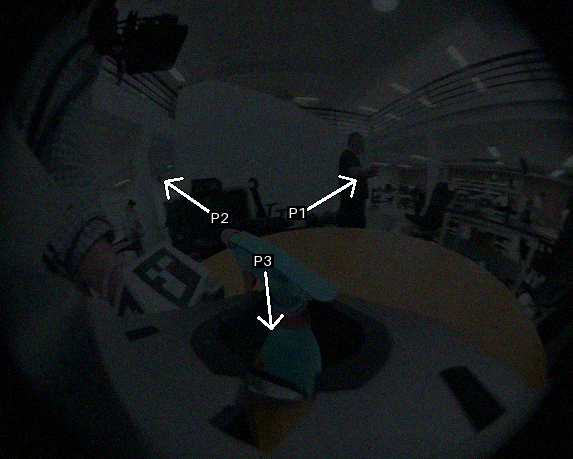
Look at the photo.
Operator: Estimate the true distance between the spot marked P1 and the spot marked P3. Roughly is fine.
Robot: approx. 1.6 meters
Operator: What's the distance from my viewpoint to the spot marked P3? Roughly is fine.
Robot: approx. 0.1 meters
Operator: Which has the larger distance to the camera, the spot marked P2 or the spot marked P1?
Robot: the spot marked P2
